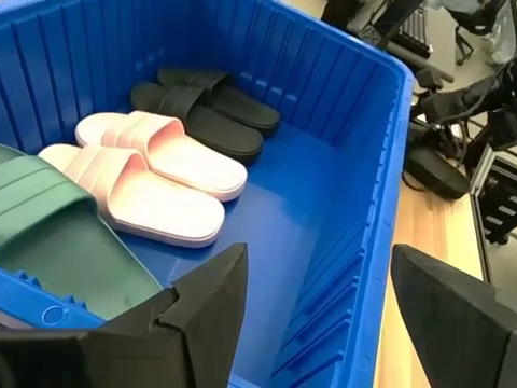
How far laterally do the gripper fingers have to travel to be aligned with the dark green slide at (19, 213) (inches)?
Left: 8.8 inches
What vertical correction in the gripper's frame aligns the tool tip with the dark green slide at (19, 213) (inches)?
Down: 2.0 inches
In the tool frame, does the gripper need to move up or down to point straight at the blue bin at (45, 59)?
Up
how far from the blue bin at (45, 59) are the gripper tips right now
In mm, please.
433 millimetres
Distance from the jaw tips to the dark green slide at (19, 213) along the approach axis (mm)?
154 millimetres
